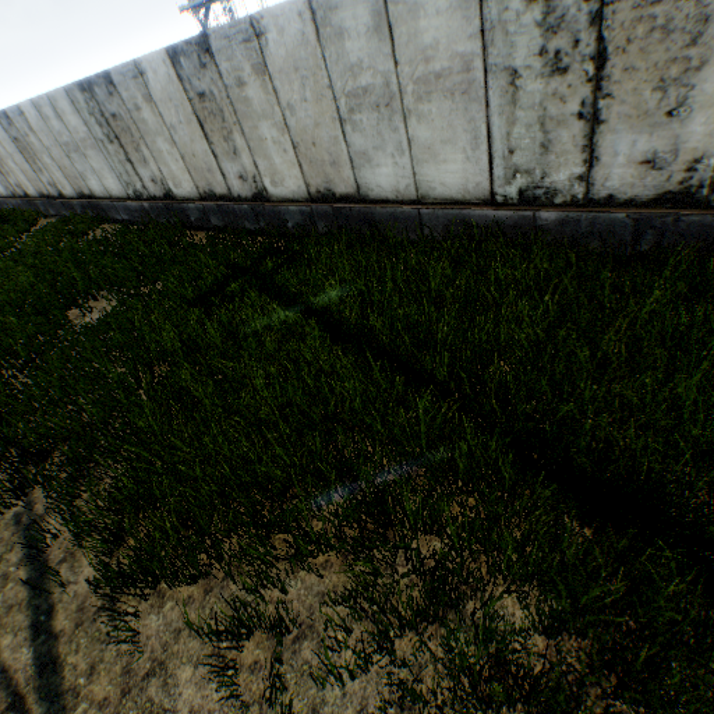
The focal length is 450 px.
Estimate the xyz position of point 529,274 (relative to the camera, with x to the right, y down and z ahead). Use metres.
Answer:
(2.32, -1.11, 6.27)

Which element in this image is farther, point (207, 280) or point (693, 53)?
point (207, 280)

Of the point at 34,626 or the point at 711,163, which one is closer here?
the point at 34,626

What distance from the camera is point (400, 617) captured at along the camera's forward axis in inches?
135

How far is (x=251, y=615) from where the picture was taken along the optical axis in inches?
147

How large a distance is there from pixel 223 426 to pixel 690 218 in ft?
19.5

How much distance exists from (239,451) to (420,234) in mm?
4521

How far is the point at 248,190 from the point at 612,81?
6.89 m

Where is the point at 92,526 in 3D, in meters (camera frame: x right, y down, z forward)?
(-3.06, 1.97, 4.90)

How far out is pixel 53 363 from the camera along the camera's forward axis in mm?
8121

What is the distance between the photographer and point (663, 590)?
3059 millimetres

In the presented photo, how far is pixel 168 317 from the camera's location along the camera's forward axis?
8.12 m

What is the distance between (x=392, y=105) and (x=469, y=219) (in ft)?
6.48

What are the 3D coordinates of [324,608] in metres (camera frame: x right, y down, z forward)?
(-0.29, 2.22, 3.80)

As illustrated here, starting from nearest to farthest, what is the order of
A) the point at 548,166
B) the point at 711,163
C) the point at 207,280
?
the point at 711,163 → the point at 548,166 → the point at 207,280

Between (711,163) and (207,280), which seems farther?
(207,280)

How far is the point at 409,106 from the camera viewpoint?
256 inches

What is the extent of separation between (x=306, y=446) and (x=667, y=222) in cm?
500

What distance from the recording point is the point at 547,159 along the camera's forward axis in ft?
19.5

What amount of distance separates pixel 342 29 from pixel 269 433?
18.2 feet

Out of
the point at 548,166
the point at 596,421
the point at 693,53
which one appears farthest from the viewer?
the point at 548,166

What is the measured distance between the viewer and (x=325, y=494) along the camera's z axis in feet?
14.7

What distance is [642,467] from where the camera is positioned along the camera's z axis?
12.3 feet
